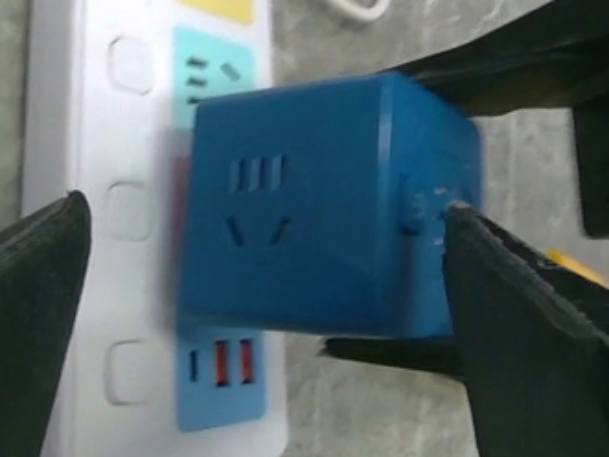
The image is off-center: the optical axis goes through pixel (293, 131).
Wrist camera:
Prompt: What translation vector, in cm, points from the camera to the white power strip? Axes: x right, y down, z forward.
Response: -4.2, -3.2, 21.5

Prompt: What move, in cm along the camera axes (x right, y down, z forward), would bring the gripper's fingertips exactly to the blue cube plug?
Response: 1.3, -0.6, 1.4

